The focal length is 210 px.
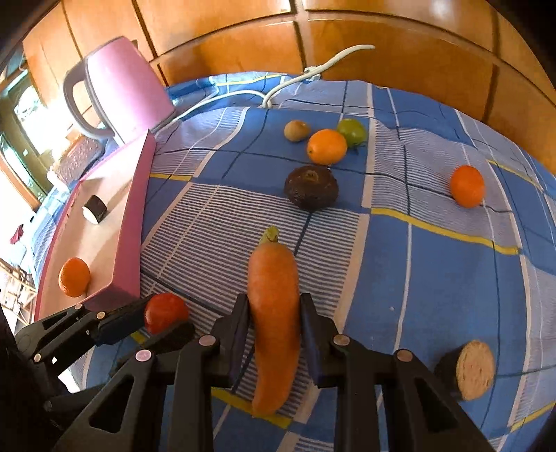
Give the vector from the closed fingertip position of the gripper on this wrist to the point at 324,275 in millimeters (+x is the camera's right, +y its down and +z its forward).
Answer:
(31, -16, 2)

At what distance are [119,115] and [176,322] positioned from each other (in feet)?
1.279

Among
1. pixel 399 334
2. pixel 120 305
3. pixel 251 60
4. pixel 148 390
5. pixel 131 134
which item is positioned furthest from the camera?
pixel 251 60

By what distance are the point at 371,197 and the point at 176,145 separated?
0.873ft

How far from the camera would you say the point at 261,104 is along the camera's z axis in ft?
0.986

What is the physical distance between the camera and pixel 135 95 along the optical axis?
0.830ft

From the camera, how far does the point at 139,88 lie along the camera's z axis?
0.824 feet

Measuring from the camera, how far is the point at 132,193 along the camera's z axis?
6.88 inches

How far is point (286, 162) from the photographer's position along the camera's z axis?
201 millimetres

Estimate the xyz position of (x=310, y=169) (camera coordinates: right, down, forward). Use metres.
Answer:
(0.029, -0.058, 0.160)

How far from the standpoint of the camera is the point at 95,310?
0.402 feet

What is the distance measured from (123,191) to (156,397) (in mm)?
277

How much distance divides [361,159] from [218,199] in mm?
145

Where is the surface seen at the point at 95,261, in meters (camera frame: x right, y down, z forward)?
(-0.196, 0.020, 0.174)

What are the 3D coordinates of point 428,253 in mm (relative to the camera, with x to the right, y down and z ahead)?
(112, 8, 124)

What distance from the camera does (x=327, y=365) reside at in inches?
2.63

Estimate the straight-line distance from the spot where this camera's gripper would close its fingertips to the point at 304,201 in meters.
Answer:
0.074

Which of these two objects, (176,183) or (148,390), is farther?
(176,183)

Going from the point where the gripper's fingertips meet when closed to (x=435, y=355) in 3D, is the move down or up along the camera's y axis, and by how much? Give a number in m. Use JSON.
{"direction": "down", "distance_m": 0.031}

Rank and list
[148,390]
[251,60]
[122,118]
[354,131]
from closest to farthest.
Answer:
[148,390] → [354,131] → [122,118] → [251,60]

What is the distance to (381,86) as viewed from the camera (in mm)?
277

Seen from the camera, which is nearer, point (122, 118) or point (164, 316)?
point (164, 316)

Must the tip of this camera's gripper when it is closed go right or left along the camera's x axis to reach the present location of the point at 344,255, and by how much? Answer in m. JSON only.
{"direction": "right", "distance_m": 0.047}

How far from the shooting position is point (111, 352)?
4.65 inches

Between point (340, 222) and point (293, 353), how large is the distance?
0.099 metres

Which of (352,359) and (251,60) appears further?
(251,60)

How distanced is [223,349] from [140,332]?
99mm
